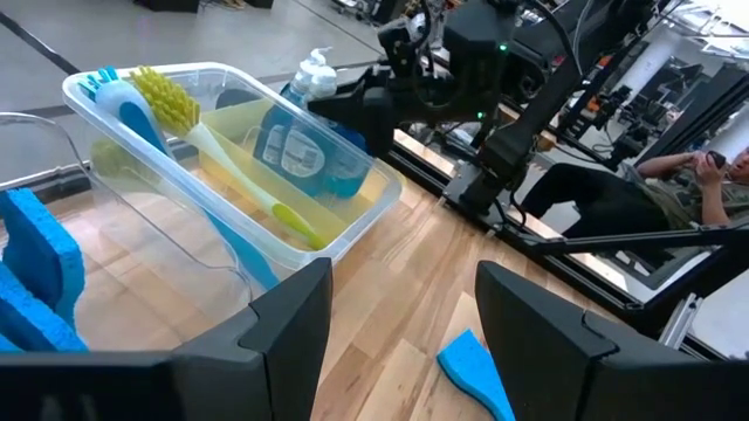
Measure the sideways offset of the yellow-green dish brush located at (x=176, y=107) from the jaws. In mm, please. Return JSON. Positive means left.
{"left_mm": 181}
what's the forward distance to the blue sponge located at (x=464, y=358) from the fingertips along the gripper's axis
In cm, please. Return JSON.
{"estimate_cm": 25.1}
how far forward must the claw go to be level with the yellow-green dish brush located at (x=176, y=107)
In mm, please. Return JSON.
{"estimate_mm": 233}
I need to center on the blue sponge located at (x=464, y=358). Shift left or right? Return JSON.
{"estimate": "right"}
